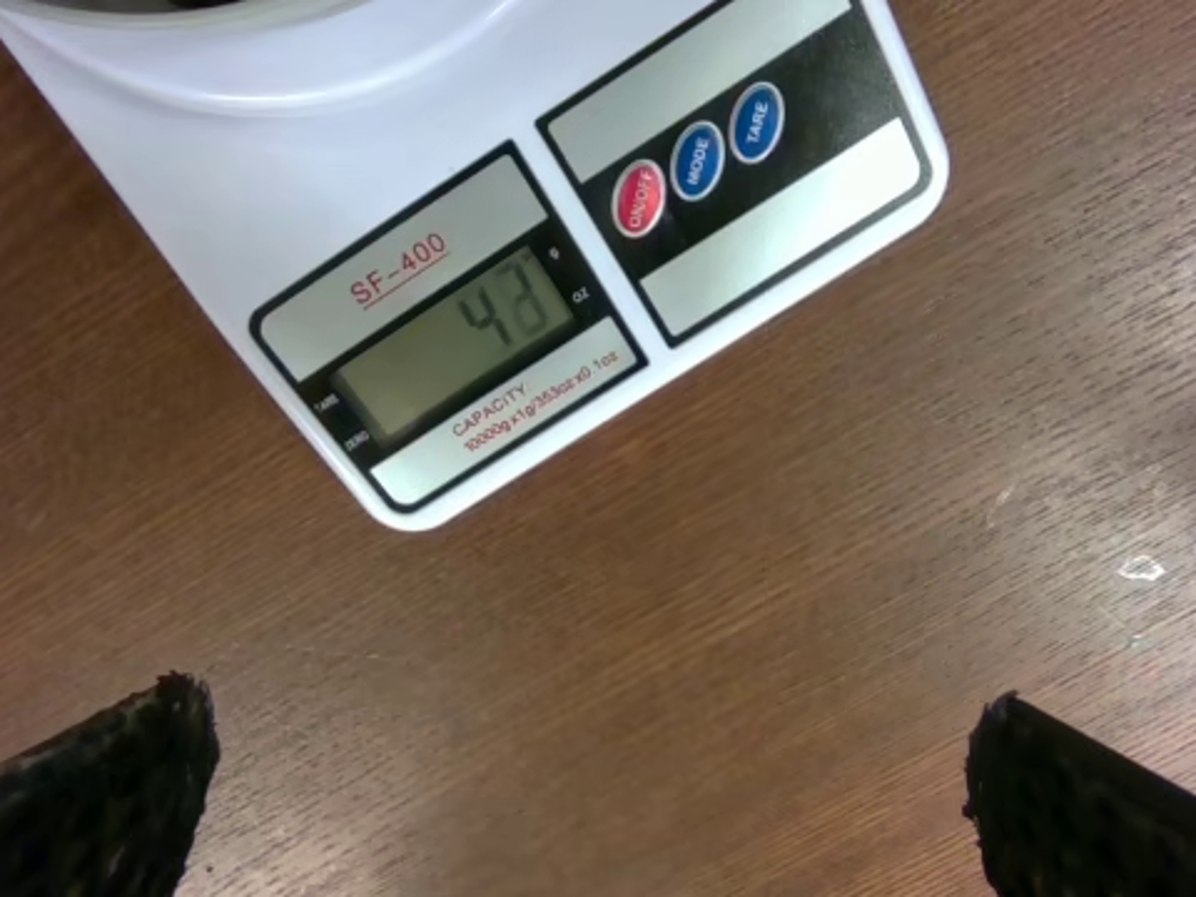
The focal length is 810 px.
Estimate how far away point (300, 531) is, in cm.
20.5
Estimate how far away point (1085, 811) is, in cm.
7.8
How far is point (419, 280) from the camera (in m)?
0.172
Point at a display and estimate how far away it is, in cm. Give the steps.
Pixel: (502, 312)
Edge pixels: (357, 405), (552, 280)
Size in pixels = sqrt((552 - 357)^2 + (405 - 280)^2) = 232 px
True size: about 5.1 cm
Depth = focal length * true size / size in pixels = 810 * 5.1 / 232 = 17.8 cm
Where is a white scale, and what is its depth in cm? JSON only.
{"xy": [487, 200], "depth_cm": 16.7}
